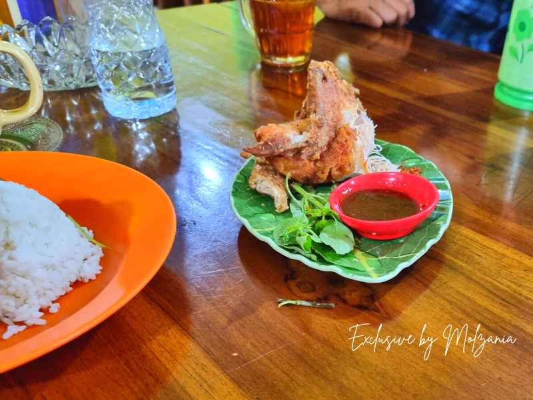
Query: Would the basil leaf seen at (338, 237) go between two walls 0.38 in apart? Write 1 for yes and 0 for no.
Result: 0
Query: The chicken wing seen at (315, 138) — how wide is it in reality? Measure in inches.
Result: About 3.0 in
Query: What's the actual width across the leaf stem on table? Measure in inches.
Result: About 0.2 in
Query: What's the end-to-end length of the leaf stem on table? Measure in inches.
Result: About 1.7 in
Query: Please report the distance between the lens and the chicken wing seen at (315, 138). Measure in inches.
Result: About 27.6 in
